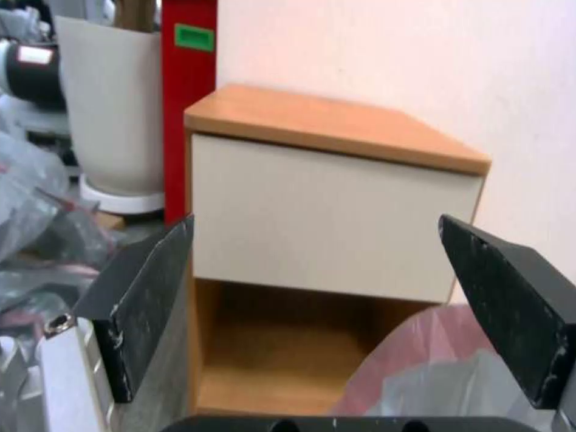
[request] how far away is pixel (329, 343) from the camera in this shot
(in meters) Digits only.
[reply] 0.659
[request] Estimate depth: pixel (214, 174). (in meters) Digits only.
[reply] 0.355
[request] Can you tell how far the table near (336, 198) is from the camera in meters? Digits only.
[reply] 0.367
[request] How far back from the lens is pixel (553, 226) in meters? Digits only.
[reply] 0.741
[request] Depth order question: does pixel (344, 180) come after pixel (500, 337) going away from the camera? True or false?
[reply] True.
[request] Roughly how far is pixel (316, 378) from the table near (336, 198) in the actual scene in meters? Digits only.
[reply] 0.333
